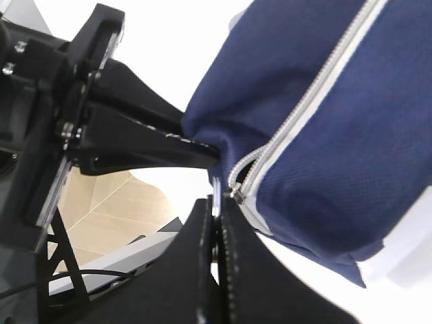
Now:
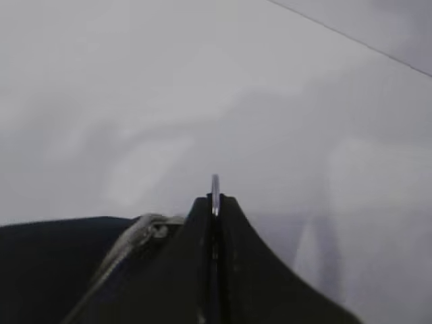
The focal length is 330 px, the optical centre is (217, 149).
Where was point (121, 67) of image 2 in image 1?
out of view
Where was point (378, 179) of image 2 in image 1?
out of view
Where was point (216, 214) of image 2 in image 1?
on the gripper
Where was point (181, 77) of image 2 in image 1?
out of view
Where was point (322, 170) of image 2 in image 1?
out of view
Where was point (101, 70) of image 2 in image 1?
out of view
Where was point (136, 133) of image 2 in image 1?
out of view
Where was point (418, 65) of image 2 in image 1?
out of view
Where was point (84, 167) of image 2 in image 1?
out of view
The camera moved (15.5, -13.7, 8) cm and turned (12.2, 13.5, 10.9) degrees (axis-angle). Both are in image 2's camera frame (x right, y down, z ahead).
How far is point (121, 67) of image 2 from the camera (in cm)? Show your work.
Same point in image 1: out of view, so can't triangulate
Depth: about 40.7 cm
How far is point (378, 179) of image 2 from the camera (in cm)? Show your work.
Same point in image 1: out of view, so can't triangulate
Depth: about 28.8 cm
